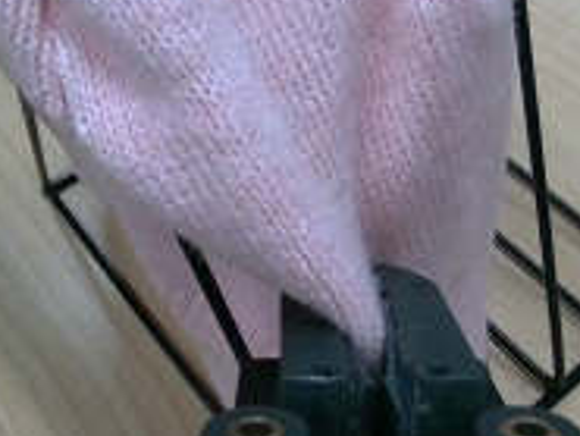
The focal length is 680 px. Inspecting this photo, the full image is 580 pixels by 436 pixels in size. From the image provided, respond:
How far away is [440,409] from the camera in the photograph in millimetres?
75

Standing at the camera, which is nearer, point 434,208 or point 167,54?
point 167,54

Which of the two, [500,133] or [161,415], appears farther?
[161,415]

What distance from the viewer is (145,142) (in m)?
0.089

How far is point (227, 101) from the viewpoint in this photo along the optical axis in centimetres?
8.3

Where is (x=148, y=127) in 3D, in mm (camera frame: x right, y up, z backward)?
(-18, 11, -87)

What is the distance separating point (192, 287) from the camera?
133 mm

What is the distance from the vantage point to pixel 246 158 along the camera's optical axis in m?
0.085

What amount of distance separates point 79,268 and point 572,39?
0.821 feet

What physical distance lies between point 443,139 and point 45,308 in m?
0.193

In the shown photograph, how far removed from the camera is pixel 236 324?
0.130 metres

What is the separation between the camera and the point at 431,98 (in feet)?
0.319

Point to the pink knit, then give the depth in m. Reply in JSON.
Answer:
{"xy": [261, 58], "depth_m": 0.089}

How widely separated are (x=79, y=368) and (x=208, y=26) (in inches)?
7.16

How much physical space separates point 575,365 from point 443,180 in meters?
0.157

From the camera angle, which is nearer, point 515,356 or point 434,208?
point 434,208

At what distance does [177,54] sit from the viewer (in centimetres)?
8.1

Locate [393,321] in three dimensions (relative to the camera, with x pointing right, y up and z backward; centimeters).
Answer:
(1.4, -1.4, -9.1)
